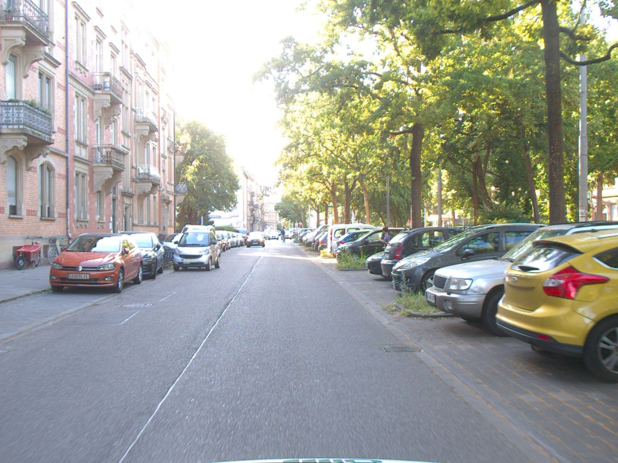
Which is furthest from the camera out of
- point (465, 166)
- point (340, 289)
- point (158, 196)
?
point (158, 196)

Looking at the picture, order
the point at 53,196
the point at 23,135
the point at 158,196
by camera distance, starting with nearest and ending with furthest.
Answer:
the point at 23,135 < the point at 53,196 < the point at 158,196

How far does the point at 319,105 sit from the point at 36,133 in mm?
20189

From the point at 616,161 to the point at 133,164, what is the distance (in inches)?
1139

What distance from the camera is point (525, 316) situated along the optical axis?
22.2 ft

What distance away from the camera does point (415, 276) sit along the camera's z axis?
45.2 ft

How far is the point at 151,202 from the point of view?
4712 centimetres

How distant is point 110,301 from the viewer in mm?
14397

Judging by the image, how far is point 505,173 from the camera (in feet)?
117

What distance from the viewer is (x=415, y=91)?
24763 millimetres

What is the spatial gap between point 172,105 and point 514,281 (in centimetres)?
5261

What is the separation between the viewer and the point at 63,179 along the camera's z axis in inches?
1101

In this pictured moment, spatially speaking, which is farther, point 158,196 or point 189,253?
point 158,196

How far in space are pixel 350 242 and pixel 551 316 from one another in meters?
20.4

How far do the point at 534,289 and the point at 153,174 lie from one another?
1469 inches

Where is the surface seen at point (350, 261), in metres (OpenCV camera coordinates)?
(1.60, 1.10, 24.34)

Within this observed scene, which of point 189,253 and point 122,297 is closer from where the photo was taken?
point 122,297

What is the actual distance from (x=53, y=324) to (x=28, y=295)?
13.8 ft

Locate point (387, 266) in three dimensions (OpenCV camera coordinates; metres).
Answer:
(2.08, 0.88, 16.62)

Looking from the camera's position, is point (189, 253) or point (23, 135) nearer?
point (23, 135)

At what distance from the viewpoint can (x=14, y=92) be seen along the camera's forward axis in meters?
23.2

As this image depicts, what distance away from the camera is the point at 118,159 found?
111ft

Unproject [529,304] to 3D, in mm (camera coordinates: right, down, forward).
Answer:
(2399, 754, 6825)
